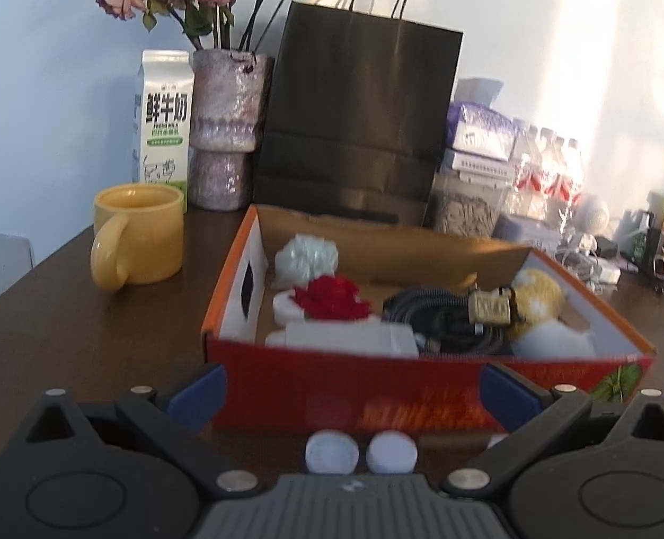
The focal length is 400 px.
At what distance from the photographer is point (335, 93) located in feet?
1.70

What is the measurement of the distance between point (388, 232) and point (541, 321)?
7.12 inches

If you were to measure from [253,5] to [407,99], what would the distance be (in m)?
0.30

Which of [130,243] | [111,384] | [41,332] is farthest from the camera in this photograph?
[130,243]

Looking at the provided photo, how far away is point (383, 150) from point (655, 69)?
674 mm

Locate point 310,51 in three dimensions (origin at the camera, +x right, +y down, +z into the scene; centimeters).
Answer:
(-3.3, -30.5, 49.4)

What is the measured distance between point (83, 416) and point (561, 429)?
10.6cm

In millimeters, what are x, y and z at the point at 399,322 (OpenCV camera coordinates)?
(52, 41, 302)

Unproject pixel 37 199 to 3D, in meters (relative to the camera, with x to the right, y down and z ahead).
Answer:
(-0.642, -0.150, 0.675)

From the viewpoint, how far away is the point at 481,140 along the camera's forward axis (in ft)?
1.68

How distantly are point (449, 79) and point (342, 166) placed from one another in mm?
201

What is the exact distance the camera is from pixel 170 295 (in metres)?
0.35

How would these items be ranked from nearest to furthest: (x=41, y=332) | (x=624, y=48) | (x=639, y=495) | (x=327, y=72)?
(x=639, y=495)
(x=41, y=332)
(x=327, y=72)
(x=624, y=48)

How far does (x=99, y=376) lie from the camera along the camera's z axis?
0.24 metres

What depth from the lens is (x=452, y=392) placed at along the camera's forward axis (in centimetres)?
21.3

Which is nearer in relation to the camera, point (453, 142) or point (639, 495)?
point (639, 495)

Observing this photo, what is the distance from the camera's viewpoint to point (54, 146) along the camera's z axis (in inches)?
24.86

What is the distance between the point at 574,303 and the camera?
343 mm

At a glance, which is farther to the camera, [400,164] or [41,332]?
[400,164]

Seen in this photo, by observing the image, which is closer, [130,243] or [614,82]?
[130,243]

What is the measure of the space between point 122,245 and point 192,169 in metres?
0.28

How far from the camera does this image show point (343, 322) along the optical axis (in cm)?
28.1

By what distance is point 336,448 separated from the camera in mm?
209
